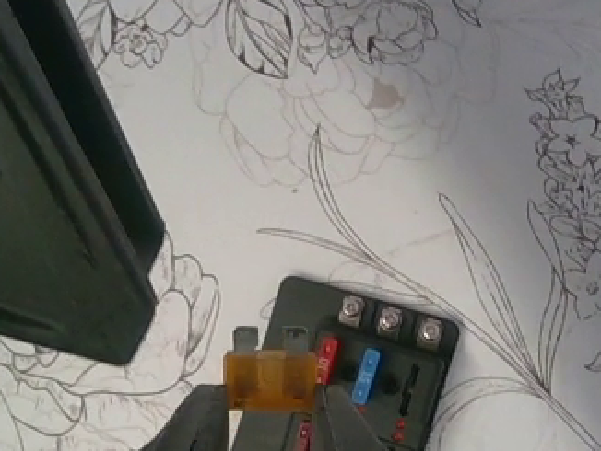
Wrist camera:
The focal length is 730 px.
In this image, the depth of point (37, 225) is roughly 10.4 centimetres.
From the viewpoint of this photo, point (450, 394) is 26.5 centimetres away.
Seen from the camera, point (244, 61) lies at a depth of 30.9 centimetres.
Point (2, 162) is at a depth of 10.0 centimetres.
